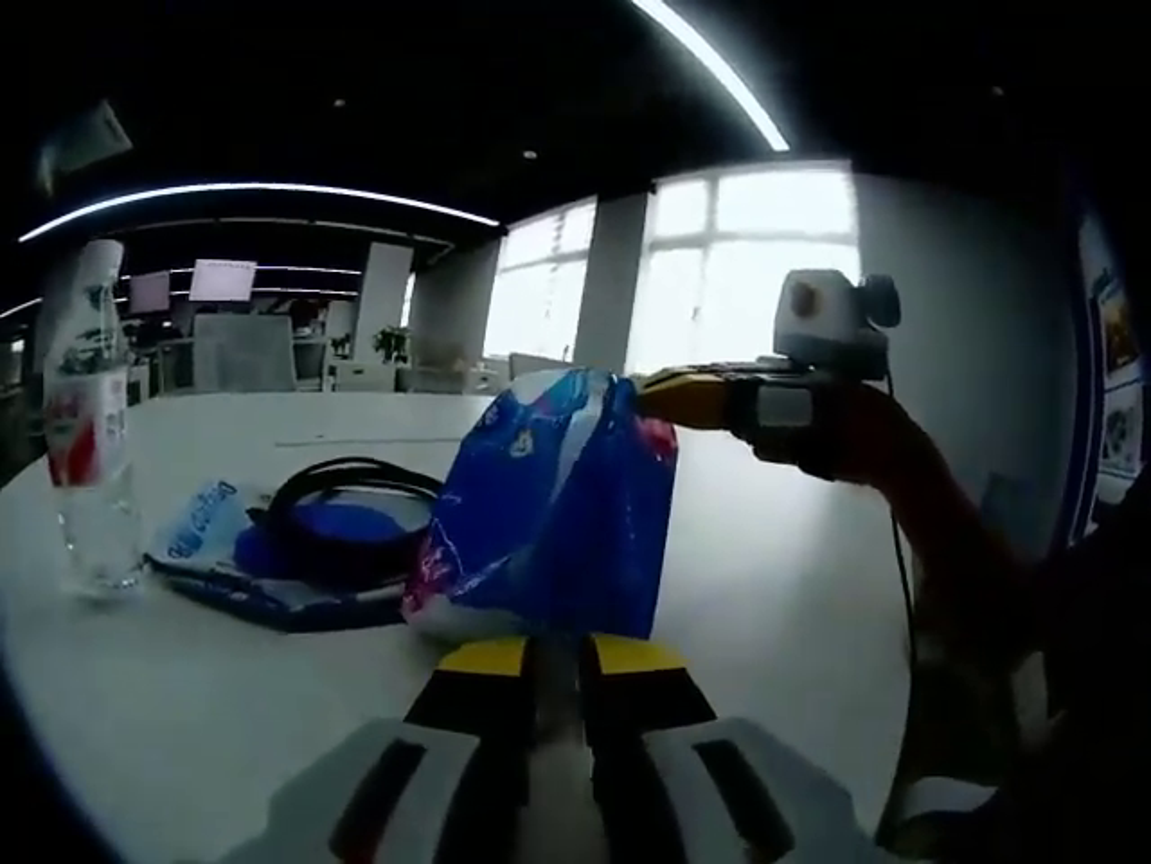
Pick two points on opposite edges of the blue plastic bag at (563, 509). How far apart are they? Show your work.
Physical size ≈ 8.8 cm
Edges: (443, 492), (666, 525)
Apparent size = √((666 - 443)² + (525 - 492)²) = 225 px
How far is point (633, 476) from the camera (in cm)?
14.4
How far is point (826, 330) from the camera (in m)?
0.173
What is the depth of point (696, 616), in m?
0.199
